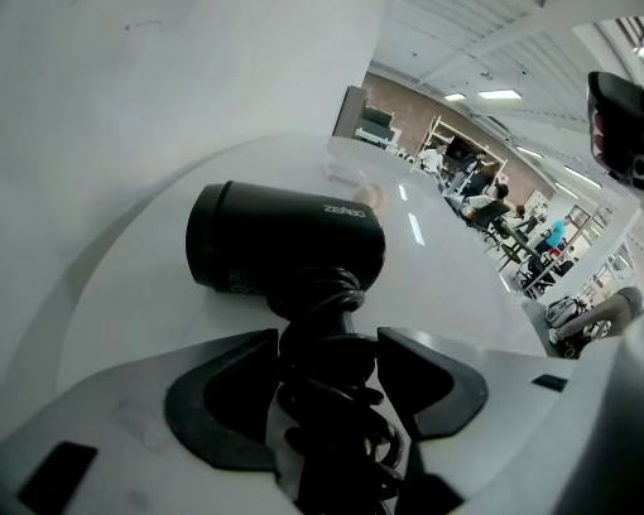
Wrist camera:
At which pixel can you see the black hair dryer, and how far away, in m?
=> (284, 245), 0.09 metres
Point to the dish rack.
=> This photo doesn't show any dish rack.
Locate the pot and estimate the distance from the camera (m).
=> This image doesn't seem to have a pot in it.
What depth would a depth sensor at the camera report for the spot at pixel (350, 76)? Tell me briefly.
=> 0.92 metres.
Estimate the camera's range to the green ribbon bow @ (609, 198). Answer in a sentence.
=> This image doesn't seem to have a green ribbon bow in it.
